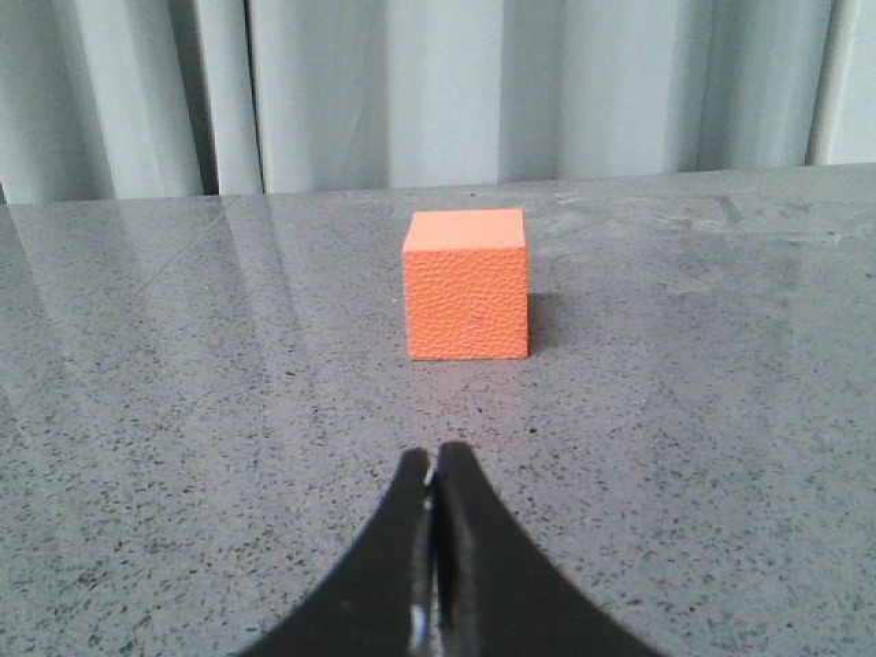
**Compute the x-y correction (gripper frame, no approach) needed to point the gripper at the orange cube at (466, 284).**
right 0.4 inches, then down 1.2 inches

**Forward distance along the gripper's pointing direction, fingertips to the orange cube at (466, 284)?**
8.3 inches

